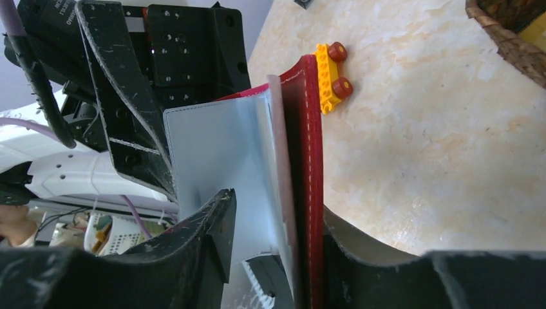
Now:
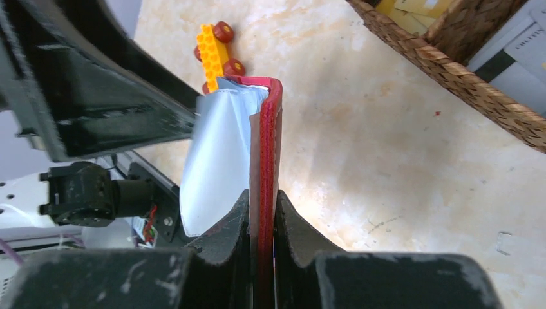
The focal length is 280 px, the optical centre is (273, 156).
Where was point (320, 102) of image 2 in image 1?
[431, 129]
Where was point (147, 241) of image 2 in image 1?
hidden
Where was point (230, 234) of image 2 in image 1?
on the gripper
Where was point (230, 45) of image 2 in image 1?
[341, 64]
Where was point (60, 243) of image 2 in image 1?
[161, 217]
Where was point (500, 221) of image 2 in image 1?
out of view
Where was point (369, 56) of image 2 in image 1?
[498, 87]
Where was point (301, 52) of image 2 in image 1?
[416, 77]
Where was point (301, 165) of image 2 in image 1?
[397, 190]
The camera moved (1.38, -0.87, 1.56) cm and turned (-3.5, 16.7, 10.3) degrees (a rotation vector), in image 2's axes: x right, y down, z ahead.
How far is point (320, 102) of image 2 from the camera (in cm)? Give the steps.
Match in image 1: (431, 129)
Lens distortion: small
Corrected for the turn = (431, 129) rotated by (3.5, -16.7, -10.3) degrees = (330, 97)
Parallax in x = 330 - 320 = 10 px
Pixels from centre = 330 - 273 = 57 px
Depth = (focal length * move right - pixels from centre * move ahead) / parallax = (280 * 1.38 - 57 * 1.56) / 10 = (386.4 - 88.92) / 10 = 297.48 / 10 = 29.7 cm
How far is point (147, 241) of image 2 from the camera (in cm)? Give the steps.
Match in image 1: hidden, so can't triangulate
Depth by eye ~ 47.8 cm
